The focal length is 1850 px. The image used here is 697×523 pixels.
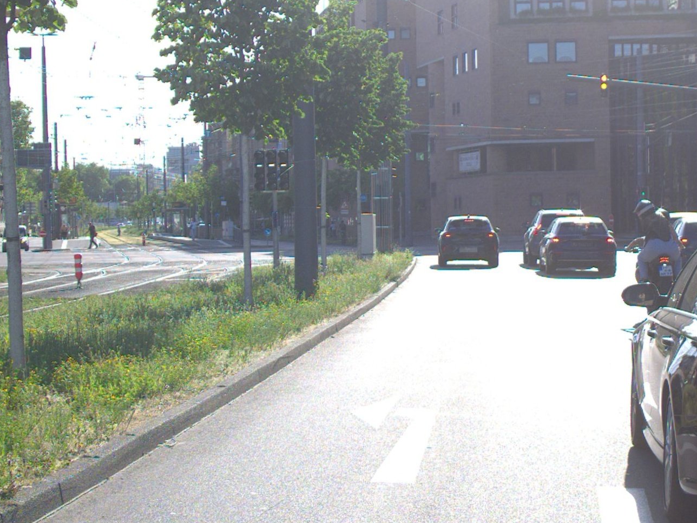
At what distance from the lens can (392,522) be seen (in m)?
9.40

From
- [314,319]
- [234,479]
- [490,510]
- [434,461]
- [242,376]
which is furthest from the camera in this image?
[314,319]

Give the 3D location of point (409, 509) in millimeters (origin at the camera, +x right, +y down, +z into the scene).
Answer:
(313, 1267, 9581)

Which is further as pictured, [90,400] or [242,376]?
[242,376]

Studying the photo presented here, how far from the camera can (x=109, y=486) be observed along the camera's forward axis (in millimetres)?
10162

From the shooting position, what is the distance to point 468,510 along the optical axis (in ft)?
31.9

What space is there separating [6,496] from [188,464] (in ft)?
11.4

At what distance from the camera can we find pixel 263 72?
25.6 metres

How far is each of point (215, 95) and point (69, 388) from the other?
10.7 metres

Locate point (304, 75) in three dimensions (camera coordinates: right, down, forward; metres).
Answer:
(-0.60, -2.51, 25.21)

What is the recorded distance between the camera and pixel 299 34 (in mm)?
24893

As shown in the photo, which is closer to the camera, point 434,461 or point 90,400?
point 434,461

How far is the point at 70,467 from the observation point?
1024 cm

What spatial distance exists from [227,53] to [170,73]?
0.82m

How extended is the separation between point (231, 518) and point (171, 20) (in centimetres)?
1709

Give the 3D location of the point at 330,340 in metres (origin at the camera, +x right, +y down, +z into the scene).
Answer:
(-0.20, 0.88, 20.82)

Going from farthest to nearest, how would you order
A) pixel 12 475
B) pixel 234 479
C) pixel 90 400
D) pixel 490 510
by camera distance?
pixel 90 400
pixel 234 479
pixel 490 510
pixel 12 475

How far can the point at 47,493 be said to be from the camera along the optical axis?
376 inches

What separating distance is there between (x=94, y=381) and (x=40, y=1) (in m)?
3.12

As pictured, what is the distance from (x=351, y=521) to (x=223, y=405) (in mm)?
4566

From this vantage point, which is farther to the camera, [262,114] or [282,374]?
[262,114]

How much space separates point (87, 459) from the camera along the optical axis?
10639 mm

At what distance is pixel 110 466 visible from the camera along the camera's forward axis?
10.4 meters
